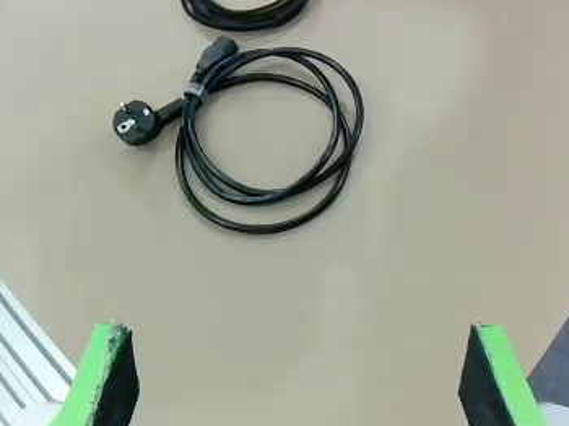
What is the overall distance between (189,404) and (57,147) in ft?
0.896

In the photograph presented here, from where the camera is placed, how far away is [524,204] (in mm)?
447

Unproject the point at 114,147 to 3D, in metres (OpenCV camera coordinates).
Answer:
(-0.154, -0.060, 0.516)

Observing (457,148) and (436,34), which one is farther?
(436,34)

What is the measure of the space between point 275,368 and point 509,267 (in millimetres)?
193

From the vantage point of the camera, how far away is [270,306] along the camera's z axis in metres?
0.438

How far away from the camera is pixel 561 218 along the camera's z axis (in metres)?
0.438

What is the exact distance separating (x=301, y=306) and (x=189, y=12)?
1.059 feet

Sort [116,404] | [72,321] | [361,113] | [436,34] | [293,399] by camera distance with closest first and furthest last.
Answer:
1. [116,404]
2. [293,399]
3. [72,321]
4. [361,113]
5. [436,34]

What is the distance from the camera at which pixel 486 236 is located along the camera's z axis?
440 millimetres

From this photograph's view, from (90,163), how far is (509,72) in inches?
15.32

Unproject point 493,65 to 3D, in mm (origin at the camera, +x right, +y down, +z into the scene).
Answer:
(191, -135, 504)

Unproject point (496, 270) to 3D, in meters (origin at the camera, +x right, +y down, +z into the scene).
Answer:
(0.162, 0.043, 0.428)

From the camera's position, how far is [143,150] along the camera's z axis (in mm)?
510

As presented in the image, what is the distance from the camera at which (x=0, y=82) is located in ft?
1.882

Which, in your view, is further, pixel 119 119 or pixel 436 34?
pixel 436 34

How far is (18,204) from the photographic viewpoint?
1.658ft

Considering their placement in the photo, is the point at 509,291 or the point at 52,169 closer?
the point at 509,291

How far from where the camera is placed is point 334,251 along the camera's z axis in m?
0.450

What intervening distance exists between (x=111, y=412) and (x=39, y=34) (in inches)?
23.05

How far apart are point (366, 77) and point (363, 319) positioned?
0.219 m

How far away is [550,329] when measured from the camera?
40.3 centimetres

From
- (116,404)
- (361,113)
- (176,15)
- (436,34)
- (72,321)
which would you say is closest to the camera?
(116,404)
